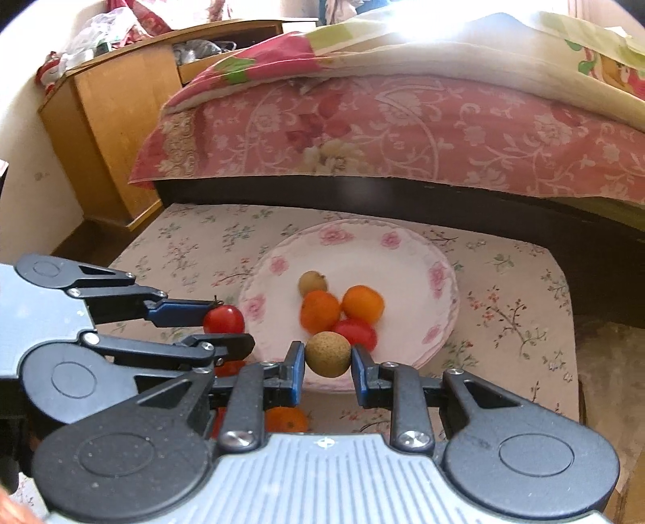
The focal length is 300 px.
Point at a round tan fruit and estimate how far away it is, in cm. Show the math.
Position in the image: (327, 354)
Edge pixels: (328, 331), (328, 377)
Size in pixels = 377 - 331 = 46 px
Real size ≈ 2.2 cm
Distance from the camera = focal length × real size / size in pixels = 300 × 2.2 / 46 = 14.3 cm
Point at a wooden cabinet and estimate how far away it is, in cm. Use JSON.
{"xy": [109, 121], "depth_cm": 58.1}
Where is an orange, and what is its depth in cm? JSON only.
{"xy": [287, 419], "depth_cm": 18.5}
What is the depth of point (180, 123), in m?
0.385
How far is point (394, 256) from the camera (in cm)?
28.7
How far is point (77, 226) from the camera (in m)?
0.911
